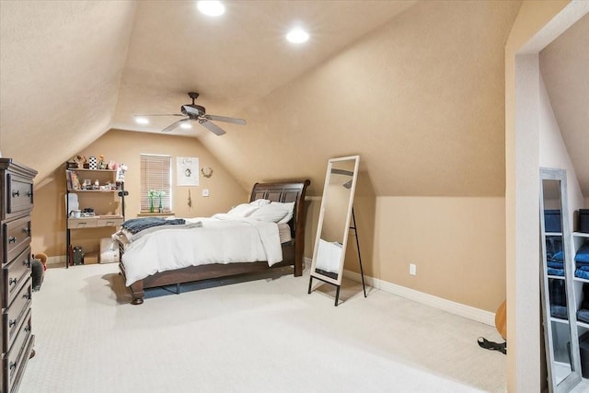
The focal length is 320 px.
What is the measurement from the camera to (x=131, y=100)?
13.7 feet

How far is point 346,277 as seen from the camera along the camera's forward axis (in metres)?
4.44

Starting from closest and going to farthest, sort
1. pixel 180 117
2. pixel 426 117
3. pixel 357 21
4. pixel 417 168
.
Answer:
1. pixel 357 21
2. pixel 426 117
3. pixel 417 168
4. pixel 180 117

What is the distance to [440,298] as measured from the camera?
129 inches

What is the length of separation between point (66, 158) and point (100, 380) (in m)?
4.50

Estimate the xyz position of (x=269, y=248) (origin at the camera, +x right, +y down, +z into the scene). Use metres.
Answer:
(-0.33, 0.67, 4.16)

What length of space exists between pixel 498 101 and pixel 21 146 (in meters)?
3.92

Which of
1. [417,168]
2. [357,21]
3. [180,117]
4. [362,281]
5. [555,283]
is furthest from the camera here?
[180,117]

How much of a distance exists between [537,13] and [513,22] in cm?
29

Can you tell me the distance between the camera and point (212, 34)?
8.25 feet

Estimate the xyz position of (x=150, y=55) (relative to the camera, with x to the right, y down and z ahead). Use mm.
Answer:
(-1304, -1274, 2893)

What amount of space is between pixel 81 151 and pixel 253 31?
188 inches

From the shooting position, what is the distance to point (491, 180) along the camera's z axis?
2.76 meters

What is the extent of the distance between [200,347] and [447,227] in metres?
2.55

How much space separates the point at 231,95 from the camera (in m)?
3.98

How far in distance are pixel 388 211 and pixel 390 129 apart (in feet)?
3.75

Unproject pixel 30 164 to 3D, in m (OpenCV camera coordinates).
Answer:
(-2.93, -0.36, 3.56)

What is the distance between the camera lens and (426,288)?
3.43 meters

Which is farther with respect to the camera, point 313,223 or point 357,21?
point 313,223

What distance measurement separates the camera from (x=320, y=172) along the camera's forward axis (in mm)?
4570

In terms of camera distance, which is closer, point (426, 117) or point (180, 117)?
point (426, 117)

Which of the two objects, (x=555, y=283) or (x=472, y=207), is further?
(x=472, y=207)

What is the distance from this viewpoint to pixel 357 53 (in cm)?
271
